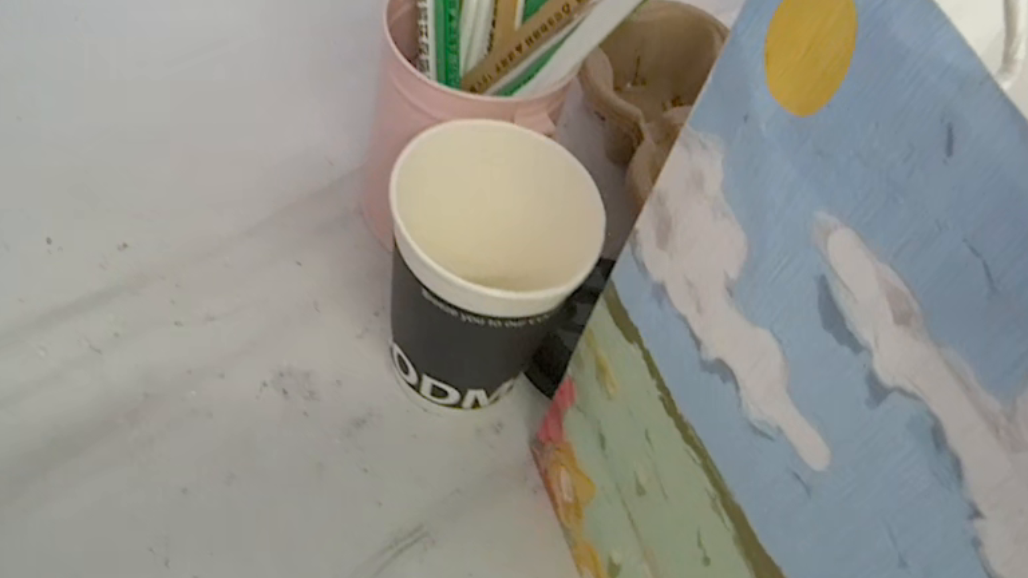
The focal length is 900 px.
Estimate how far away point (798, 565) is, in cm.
25.0
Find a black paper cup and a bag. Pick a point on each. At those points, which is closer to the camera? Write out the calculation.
Black paper cup: at (491, 196), depth ≈ 39.7 cm
Bag: at (947, 523), depth ≈ 19.9 cm
Comparison: 19.9 < 39.7
Closer to the camera: bag
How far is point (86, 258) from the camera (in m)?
0.446
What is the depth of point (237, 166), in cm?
49.5
